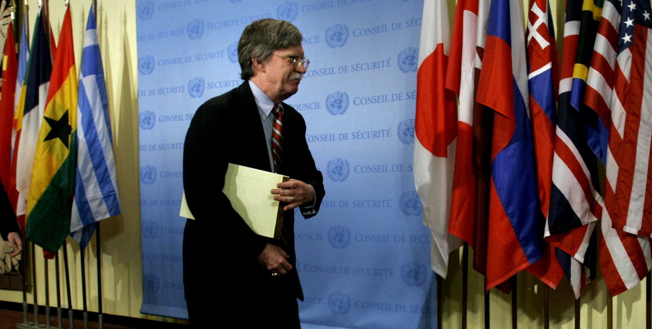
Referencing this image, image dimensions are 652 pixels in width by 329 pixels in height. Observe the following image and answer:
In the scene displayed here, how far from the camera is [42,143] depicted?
292 cm

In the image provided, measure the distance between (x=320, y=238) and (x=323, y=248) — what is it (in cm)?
7

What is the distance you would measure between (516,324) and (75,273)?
10.5 feet

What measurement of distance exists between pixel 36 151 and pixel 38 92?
1.55ft

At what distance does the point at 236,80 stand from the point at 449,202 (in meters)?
1.60

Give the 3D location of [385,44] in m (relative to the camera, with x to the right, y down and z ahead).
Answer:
(0.33, -0.67, 2.48)

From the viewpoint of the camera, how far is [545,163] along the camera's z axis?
1.92 meters

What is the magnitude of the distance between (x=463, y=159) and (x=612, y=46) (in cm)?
76

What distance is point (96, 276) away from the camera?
3.50 metres

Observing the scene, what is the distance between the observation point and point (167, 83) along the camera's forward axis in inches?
123

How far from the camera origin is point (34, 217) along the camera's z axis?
2867mm

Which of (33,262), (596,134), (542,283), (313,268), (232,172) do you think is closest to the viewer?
(232,172)

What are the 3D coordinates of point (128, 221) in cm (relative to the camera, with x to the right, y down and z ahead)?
(-146, 42, 333)

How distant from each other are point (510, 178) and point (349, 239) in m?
0.99

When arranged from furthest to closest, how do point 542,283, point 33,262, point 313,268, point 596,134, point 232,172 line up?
point 33,262 > point 313,268 > point 542,283 > point 596,134 > point 232,172

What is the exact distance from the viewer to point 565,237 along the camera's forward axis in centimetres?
189

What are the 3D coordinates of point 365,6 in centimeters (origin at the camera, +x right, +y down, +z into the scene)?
(22, -89, 254)

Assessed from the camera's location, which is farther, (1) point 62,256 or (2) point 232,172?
(1) point 62,256

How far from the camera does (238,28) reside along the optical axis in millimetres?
2902

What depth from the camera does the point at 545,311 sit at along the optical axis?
6.79 feet

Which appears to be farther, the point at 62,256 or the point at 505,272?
the point at 62,256

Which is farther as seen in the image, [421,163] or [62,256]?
[62,256]

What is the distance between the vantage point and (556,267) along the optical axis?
1950 millimetres
